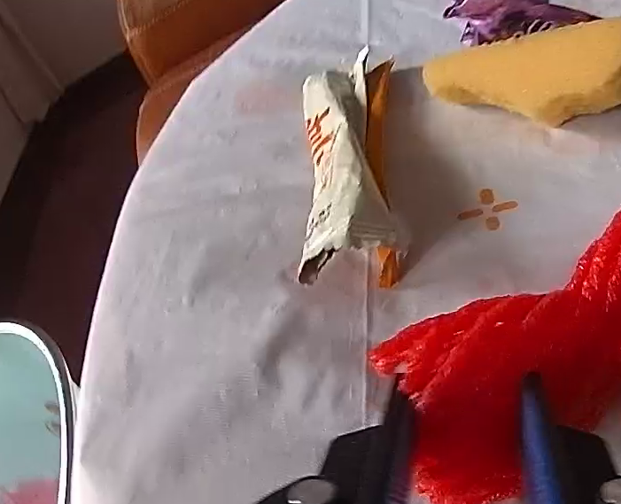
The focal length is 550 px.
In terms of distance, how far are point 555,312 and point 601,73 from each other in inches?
3.82

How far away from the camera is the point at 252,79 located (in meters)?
0.308

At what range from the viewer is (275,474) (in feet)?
0.431

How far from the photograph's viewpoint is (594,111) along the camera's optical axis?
17.9 centimetres

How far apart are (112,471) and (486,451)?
0.112 metres

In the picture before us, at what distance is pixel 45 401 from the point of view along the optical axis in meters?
0.320

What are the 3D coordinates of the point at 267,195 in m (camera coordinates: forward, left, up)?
(0.223, 0.018, 0.023)

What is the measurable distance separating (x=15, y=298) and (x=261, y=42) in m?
1.621

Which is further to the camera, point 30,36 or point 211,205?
point 30,36

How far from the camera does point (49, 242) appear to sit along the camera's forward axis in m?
1.756

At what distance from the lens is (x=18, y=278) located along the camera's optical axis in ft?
5.615

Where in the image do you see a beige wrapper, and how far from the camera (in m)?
[337,169], 0.189 m

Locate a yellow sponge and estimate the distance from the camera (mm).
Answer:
[536, 75], 175 mm

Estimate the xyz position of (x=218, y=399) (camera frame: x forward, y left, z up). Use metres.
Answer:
(0.156, 0.029, -0.042)

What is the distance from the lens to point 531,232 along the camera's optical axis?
0.542 ft

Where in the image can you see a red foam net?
[588, 329]

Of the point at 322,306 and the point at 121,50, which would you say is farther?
the point at 121,50

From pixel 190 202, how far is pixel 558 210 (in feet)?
0.505

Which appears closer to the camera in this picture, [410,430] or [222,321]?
[410,430]

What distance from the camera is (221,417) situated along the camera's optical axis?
15.1 centimetres
